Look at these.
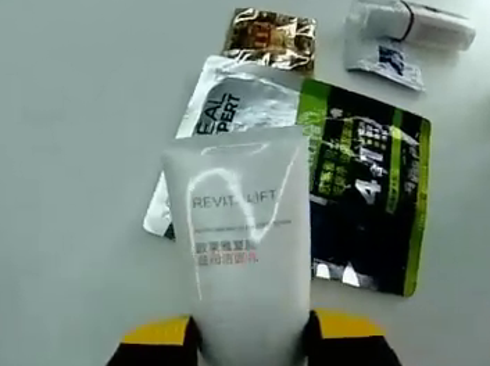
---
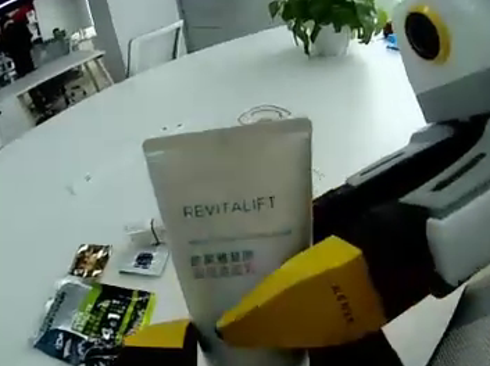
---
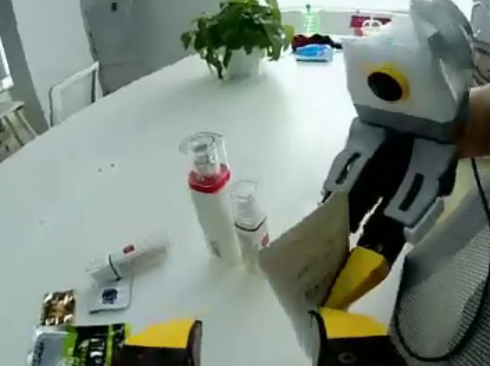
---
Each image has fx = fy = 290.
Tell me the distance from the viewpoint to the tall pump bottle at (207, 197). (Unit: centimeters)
29.7 cm
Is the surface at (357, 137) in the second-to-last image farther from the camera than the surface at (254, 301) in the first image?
yes
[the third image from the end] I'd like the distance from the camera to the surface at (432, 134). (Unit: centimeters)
17.2 cm
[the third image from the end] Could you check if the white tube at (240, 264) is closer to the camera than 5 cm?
no
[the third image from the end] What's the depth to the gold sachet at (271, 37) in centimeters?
18.9 cm
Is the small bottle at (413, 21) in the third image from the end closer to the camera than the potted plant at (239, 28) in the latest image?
yes
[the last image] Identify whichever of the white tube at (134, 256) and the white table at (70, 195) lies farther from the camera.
the white table
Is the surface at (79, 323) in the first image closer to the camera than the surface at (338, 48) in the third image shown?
yes
